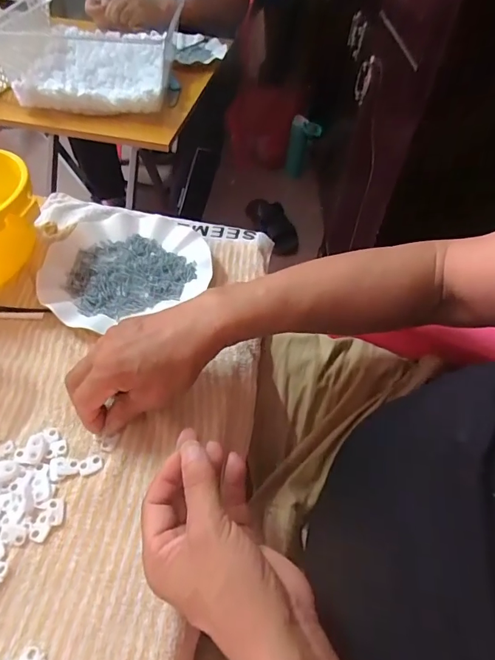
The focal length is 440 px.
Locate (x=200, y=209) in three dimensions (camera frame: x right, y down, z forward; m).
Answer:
(-0.188, -0.483, 1.650)

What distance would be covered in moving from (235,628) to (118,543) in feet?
0.40

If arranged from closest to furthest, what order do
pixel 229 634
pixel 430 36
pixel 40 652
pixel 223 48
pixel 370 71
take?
pixel 229 634
pixel 40 652
pixel 430 36
pixel 370 71
pixel 223 48

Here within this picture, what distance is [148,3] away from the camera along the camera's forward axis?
0.97 metres

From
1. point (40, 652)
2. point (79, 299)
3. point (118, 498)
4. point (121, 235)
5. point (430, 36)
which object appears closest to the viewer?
point (40, 652)

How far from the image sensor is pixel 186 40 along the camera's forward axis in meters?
1.01

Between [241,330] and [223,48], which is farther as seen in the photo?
[223,48]

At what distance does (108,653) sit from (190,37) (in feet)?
3.87

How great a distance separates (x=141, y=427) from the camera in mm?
389

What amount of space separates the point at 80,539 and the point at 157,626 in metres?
0.08

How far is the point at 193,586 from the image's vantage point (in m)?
0.27

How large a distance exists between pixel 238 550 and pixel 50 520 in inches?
6.18

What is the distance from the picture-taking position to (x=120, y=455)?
376mm

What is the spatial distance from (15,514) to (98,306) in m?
0.20

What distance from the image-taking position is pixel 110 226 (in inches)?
20.68

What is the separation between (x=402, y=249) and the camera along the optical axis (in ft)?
1.37

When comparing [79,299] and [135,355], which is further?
[79,299]

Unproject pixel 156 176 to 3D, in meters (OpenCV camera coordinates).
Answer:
(-0.325, -0.549, 1.464)

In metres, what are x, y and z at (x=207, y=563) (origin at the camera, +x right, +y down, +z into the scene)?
(-0.024, 0.127, 0.268)

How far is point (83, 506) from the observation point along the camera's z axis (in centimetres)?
35.3

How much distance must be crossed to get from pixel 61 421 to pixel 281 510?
211mm

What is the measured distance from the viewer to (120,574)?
0.33 m

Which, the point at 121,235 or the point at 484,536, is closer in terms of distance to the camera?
the point at 484,536
